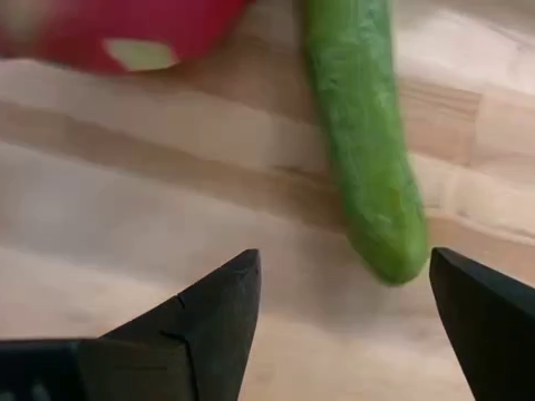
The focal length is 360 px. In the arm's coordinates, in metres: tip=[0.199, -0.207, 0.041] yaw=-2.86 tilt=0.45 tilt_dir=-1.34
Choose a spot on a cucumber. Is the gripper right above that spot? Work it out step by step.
Cucumber: at (348, 23)
Going straight down, the gripper lands at: (336, 252)
Gap right in the picture ≈ 0.002 m
Gap up in the picture ≈ 0.089 m
Picture right, in the arm's axes = (cos(yaw), sin(yaw)) = (cos(-2.86), sin(-2.86)) = (-0.961, -0.278)
Picture up, in the arm's axes = (-sin(yaw), cos(yaw)) = (0.278, -0.961)
Move = gap right × picture right + gap up × picture up = 0.002 × (-0.961, -0.278) + 0.089 × (0.278, -0.961) = (0.023, -0.086) m
Target = tip + move = (0.199, -0.207) + (0.023, -0.086) = (0.222, -0.293) m
Length of the move = √(0.023² + (-0.086)²) = 0.089 m
Lined up (within 0.02 m)? 0.089 ≥ 0.02, so no
